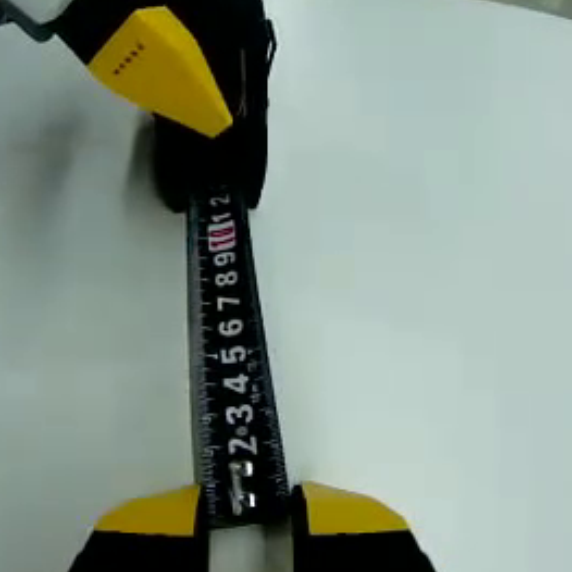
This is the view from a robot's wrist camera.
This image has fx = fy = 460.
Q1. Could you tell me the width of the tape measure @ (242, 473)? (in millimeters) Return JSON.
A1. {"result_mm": 23}

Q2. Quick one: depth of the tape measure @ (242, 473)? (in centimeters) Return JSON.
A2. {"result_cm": 11.3}

